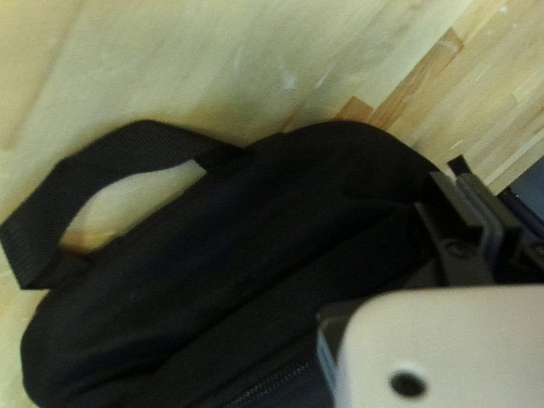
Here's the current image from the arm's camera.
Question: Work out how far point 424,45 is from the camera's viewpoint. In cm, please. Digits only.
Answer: 21.9

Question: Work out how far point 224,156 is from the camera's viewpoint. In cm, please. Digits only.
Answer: 19.3

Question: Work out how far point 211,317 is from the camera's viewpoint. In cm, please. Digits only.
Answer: 17.9

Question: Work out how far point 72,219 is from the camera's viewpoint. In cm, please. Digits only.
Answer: 18.3

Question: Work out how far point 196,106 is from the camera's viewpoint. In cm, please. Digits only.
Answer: 17.5

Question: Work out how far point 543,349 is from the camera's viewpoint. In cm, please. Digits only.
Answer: 6.9

